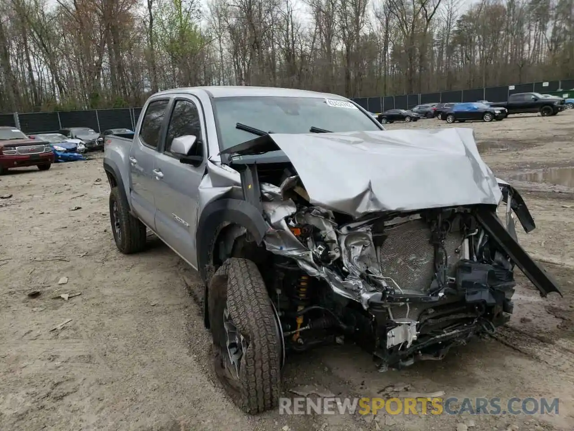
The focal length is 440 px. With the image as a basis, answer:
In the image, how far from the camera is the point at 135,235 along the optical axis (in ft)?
19.0

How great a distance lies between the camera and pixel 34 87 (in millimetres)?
38031

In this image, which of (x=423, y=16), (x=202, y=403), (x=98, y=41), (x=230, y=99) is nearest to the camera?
(x=202, y=403)

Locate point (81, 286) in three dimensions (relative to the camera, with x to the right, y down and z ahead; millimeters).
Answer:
(-2338, 810, 4992)

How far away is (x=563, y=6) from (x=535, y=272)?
65572 millimetres

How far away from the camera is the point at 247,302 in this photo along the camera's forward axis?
2605 millimetres

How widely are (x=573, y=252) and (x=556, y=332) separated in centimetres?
207

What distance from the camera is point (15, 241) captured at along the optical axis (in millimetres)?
7055

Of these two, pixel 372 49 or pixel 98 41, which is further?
pixel 372 49

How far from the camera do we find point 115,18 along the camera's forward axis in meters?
35.6

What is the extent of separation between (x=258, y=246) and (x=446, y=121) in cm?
3342

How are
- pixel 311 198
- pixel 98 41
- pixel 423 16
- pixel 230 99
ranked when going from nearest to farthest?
pixel 311 198 < pixel 230 99 < pixel 98 41 < pixel 423 16

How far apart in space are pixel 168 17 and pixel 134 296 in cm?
4041

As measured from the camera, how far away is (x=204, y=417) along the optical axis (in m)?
2.69

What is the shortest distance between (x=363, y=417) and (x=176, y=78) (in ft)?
140

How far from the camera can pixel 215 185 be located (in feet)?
10.3

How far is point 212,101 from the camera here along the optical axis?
3.77 metres

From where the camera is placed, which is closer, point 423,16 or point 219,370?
point 219,370

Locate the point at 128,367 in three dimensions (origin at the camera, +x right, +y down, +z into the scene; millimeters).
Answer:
(-1199, 1141, 3303)

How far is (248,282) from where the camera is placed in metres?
2.69

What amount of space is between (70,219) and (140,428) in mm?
6873

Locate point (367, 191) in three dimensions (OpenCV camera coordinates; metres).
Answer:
(0.44, -0.13, 2.40)

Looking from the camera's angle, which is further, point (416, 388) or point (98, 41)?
point (98, 41)
